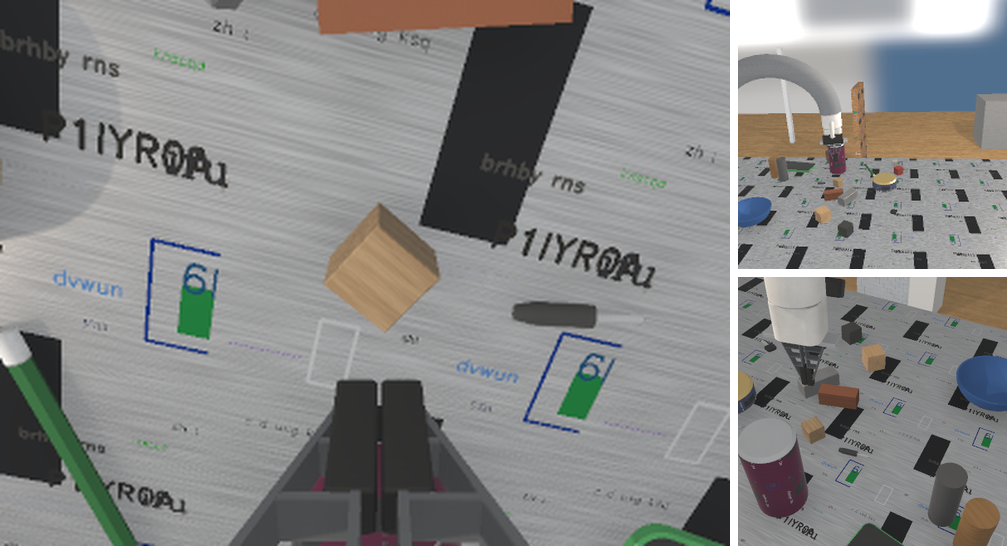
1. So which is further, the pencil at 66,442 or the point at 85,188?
pencil at 66,442
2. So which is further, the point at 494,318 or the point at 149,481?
point at 149,481
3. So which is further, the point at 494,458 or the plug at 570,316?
point at 494,458
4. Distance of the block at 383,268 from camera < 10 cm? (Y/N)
N
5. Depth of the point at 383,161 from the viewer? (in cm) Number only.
19.6
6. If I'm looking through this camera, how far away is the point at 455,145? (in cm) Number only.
19.3
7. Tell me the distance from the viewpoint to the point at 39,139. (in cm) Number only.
19.8
